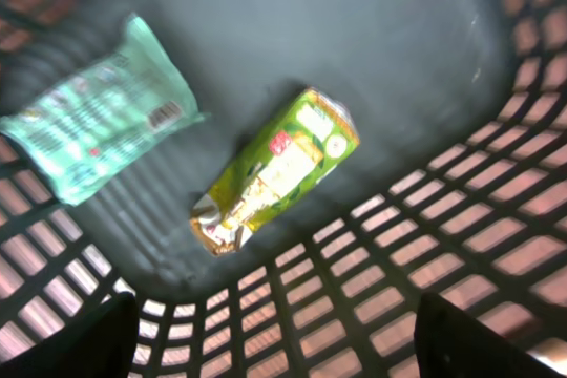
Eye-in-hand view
What's the horizontal offset of the basket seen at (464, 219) from the tool tip in this view? 0.114 metres to the right
How far away along the pointing direction is the basket from the gripper fingertips? 0.101 metres
